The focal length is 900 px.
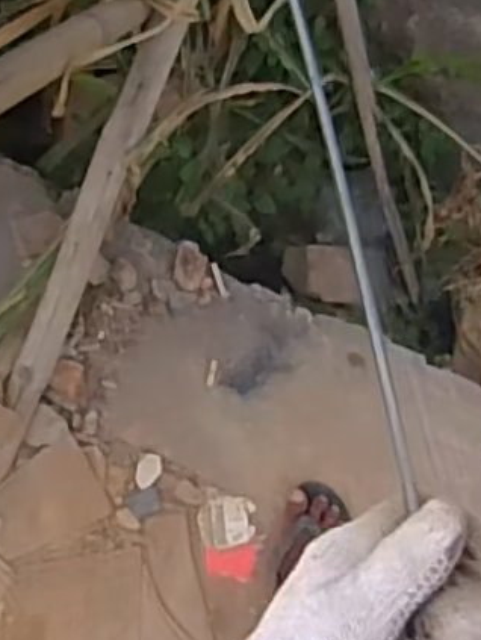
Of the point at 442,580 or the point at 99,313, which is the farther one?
the point at 99,313

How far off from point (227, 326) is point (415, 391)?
309 mm

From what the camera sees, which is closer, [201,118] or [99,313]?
[99,313]

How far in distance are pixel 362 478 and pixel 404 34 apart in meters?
0.856

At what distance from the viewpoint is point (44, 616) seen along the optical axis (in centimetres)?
135.1

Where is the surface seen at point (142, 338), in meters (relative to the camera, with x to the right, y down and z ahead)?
(-0.161, 0.028, 1.472)

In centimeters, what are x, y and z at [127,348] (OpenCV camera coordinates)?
(-18.4, 4.5, 146.4)

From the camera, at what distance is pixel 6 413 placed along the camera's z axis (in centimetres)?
132.0

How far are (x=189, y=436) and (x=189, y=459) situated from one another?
35 mm

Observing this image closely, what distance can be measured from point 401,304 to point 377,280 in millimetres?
73

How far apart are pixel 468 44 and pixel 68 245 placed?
894 millimetres

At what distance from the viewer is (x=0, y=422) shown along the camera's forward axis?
131.7cm

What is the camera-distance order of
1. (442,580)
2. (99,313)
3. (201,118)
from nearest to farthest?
(442,580) → (99,313) → (201,118)

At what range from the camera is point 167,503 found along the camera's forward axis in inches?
55.51

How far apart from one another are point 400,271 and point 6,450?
92.9 centimetres

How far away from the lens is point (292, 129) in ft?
5.922

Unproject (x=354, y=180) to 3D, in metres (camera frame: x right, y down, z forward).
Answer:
(0.241, -0.299, 1.931)

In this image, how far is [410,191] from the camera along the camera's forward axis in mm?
1797

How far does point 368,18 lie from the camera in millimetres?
1715

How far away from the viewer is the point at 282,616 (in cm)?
39.4

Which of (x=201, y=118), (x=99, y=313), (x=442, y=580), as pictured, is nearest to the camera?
(x=442, y=580)

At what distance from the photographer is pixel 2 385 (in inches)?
53.36
